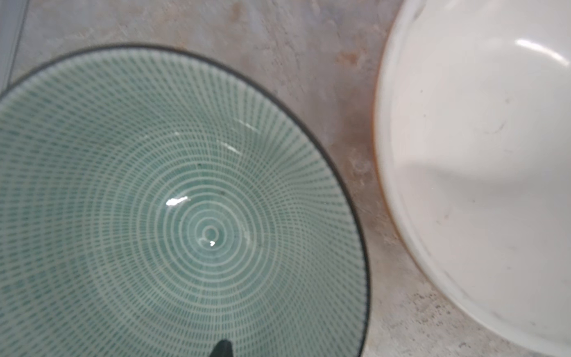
Q: Please give distance of the pale green bowl @ (153, 234) from the orange-and-white bowl @ (536, 158).
A: 0.165 m.
Q: What's the depth of the spot at pixel (66, 40) in this frame?
A: 0.135 m.
Q: Okay, the pale green bowl @ (153, 234) versus the spot at pixel (24, 26): which one's closer to the camera?
A: The pale green bowl @ (153, 234).
Q: What depth would a depth sensor at the camera report for the spot at pixel (343, 65)?
A: 0.128 m.
